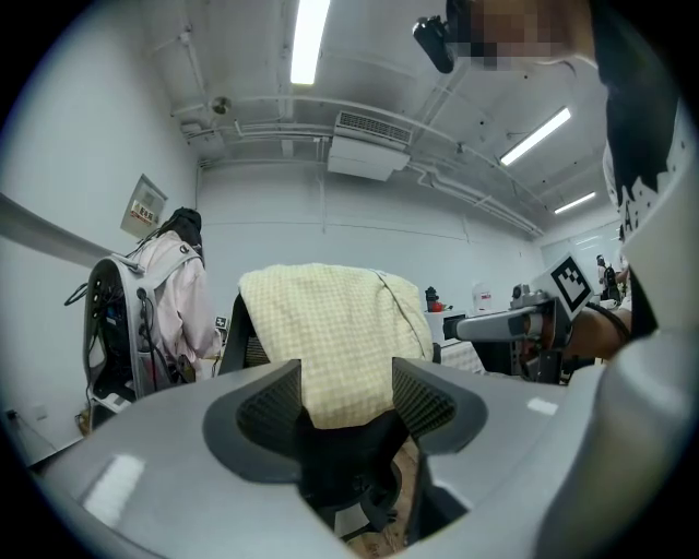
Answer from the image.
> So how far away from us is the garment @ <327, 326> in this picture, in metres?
0.141 metres.
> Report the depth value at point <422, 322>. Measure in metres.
0.207 metres.
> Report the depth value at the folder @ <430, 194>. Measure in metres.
I can't tell, because I don't see any folder.
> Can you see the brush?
Nope.
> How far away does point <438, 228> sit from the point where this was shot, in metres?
2.533 metres.
